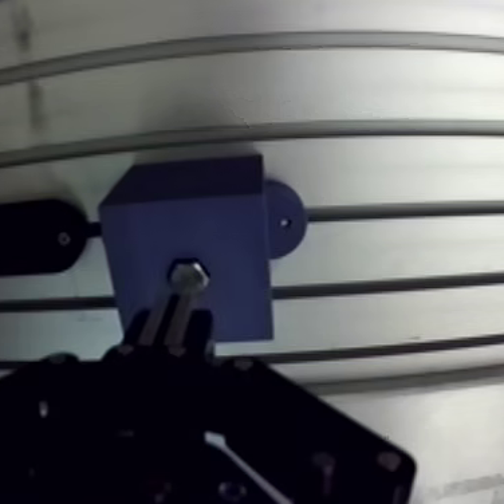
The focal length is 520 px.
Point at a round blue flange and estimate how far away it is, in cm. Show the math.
Location: (288, 219)
Endpoints: (284, 184), (289, 252)
Span in pixels = sqrt((289 - 284)^2 + (252 - 184)^2) = 68 px
Physical span: about 3.9 cm
Distance = focal length * physical span / span in pixels = 520 * 3.9 / 68 = 29.8 cm
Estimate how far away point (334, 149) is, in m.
0.279
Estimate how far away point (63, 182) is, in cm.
28.4
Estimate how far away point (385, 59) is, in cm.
25.8
